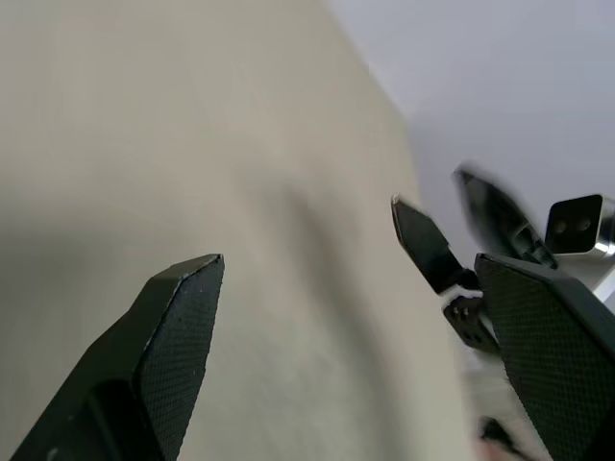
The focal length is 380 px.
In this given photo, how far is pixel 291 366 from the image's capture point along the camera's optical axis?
0.746ft

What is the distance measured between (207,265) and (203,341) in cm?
1.8

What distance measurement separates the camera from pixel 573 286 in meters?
0.07

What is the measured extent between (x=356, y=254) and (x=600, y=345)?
0.979ft

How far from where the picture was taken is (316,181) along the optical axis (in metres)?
0.34

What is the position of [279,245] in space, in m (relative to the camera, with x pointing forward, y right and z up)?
(0.259, -0.019, -0.009)

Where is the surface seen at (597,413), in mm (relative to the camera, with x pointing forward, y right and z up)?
(60, 47, -29)

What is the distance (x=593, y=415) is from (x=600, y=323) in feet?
0.05

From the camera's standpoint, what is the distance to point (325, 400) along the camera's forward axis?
24.6cm

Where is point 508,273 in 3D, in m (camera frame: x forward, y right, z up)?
(0.087, 0.046, -0.009)

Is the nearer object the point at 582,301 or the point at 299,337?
the point at 582,301

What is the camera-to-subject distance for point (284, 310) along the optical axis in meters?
0.24

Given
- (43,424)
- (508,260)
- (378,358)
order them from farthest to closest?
1. (378,358)
2. (508,260)
3. (43,424)

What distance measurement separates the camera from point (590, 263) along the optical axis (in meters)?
0.21

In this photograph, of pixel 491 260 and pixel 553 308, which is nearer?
pixel 553 308

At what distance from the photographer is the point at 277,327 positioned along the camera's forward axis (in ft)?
0.75

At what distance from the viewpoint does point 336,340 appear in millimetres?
282

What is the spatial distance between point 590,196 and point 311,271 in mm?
183

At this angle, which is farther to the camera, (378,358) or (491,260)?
(378,358)

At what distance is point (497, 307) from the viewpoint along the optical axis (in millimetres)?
93

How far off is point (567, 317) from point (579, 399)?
1.4cm

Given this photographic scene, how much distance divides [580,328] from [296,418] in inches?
7.31

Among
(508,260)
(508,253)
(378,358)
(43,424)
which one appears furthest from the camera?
(378,358)
